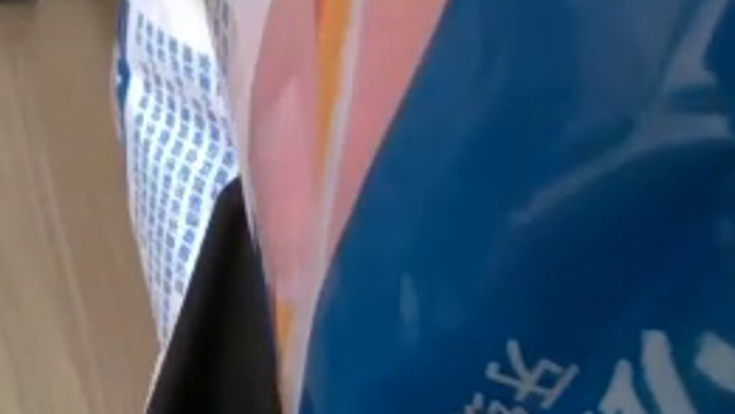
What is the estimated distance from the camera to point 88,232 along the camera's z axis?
451 mm

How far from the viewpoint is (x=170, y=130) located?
5.10 inches

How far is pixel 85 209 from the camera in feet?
1.493

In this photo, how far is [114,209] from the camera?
0.468 m

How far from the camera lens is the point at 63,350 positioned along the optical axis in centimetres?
41.5

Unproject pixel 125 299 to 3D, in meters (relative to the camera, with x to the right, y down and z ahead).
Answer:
(-0.123, 0.047, 0.452)

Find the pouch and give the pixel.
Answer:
[685,226]

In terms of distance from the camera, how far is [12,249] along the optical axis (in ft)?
1.363

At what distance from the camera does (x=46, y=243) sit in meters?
0.430

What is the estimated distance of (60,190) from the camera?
448mm

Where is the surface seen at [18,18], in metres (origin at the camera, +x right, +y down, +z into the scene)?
(-0.183, -0.099, 0.468)
